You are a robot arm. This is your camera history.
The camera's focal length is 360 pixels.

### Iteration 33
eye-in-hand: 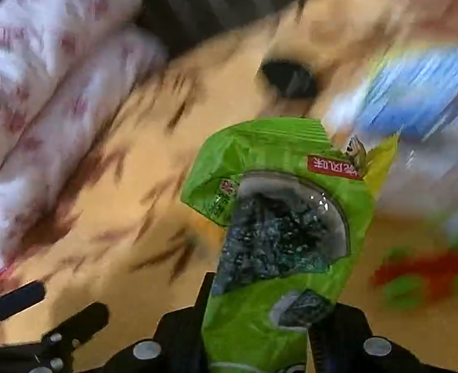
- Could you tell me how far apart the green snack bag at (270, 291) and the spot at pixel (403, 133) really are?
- approx. 14.4 cm
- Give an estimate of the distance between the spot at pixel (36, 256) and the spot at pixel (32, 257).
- approx. 0.7 cm
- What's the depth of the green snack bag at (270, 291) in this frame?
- approx. 8.5 cm
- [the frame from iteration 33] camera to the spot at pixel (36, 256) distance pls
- approx. 41.3 cm
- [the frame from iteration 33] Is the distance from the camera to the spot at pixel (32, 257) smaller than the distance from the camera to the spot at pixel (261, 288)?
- no

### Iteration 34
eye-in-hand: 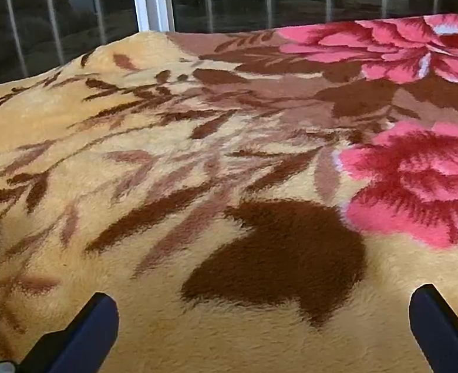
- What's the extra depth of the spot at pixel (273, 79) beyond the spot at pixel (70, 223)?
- approx. 15.8 cm
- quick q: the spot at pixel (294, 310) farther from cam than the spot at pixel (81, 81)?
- no
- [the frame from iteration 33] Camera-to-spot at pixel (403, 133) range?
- approx. 18.4 cm
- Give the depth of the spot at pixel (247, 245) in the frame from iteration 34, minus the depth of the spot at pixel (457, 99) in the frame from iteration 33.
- 4.8 cm
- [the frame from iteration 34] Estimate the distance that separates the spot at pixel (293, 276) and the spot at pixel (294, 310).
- approx. 2.1 cm
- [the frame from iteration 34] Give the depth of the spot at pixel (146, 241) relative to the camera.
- approx. 21.6 cm
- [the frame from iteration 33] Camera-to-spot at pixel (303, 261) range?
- approx. 8.6 cm
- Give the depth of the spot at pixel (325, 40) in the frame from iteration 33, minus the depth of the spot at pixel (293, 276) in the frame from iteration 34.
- 25.5 cm
